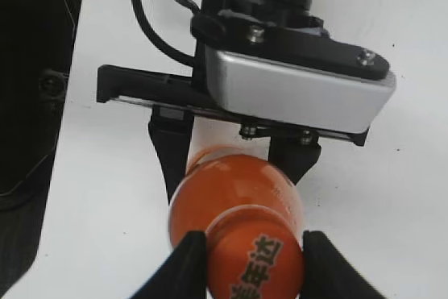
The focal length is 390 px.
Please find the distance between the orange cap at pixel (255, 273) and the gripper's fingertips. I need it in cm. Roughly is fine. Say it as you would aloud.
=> One centimetre.
